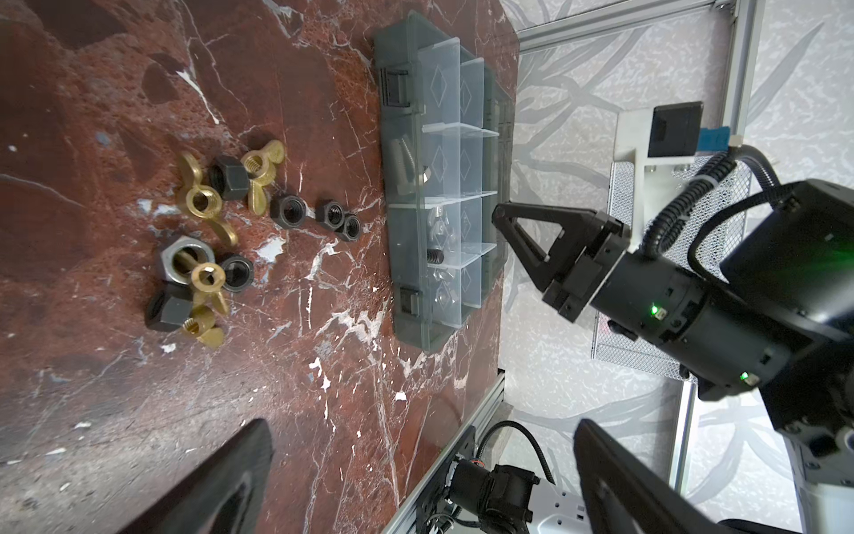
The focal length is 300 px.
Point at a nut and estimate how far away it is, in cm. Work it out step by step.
Location: (170, 305)
Endpoints: (148, 303), (190, 313)
Size in the image = √((190 − 148)² + (313 − 303)²) = 43 px
Actual size ≈ 2.1 cm
Depth = focal length × actual size / size in the image = 300 × 2.1 / 43 = 14.7 cm
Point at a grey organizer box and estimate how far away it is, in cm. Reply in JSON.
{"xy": [446, 108], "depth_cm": 31.2}
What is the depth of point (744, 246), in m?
0.182
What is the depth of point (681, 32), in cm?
53.7
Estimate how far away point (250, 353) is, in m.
0.206
